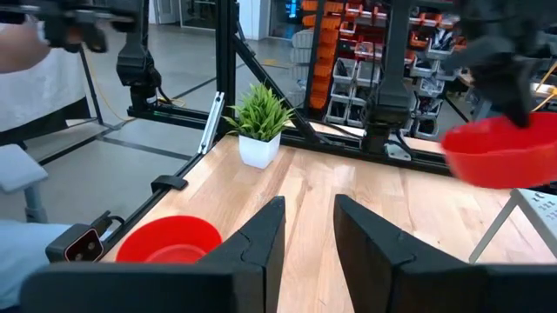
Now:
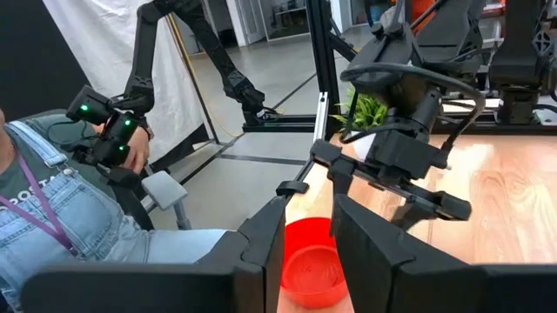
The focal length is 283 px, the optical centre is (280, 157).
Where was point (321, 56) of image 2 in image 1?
[223, 56]
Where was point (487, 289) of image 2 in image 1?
on the gripper
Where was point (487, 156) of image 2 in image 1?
[348, 176]
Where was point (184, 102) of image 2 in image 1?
[61, 67]
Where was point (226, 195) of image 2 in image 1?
[100, 183]
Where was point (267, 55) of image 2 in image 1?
[177, 40]
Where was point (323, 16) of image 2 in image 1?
[230, 17]
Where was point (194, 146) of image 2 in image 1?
[68, 122]
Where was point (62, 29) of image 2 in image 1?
out of view
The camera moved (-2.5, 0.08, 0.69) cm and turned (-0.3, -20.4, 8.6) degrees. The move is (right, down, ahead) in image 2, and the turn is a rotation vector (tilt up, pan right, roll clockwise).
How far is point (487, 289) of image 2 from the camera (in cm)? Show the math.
Same point in image 1: it moves with the camera, so can't triangulate
Depth ≈ 3.7 cm
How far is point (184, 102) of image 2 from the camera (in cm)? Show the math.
Same point in image 1: (61, 67)
Lens distortion: small
Without the rotation = (61, 67) rotated by (0.3, 20.4, -8.6) degrees = (183, 103)
Parallax in x = 183 - 184 = -1 px, too small to triangulate
Depth ≈ 245.3 cm
